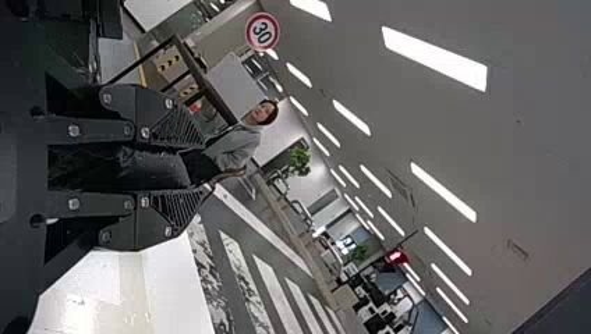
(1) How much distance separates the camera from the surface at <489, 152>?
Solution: 3.0 metres.
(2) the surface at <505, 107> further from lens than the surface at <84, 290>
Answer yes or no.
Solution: Yes.
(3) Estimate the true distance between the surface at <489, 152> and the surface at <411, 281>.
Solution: 7.0 metres.
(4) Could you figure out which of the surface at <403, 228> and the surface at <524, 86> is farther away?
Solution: The surface at <403, 228>.
